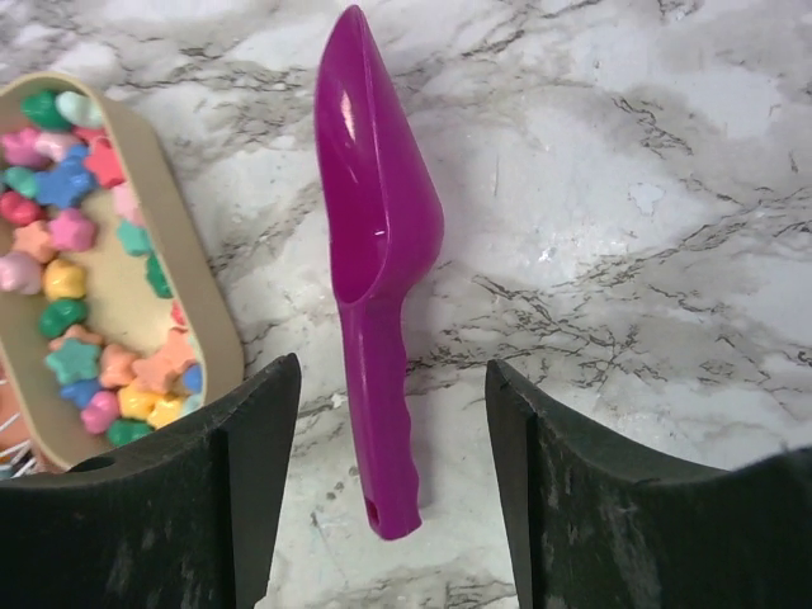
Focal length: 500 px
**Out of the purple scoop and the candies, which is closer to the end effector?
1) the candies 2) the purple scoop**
2

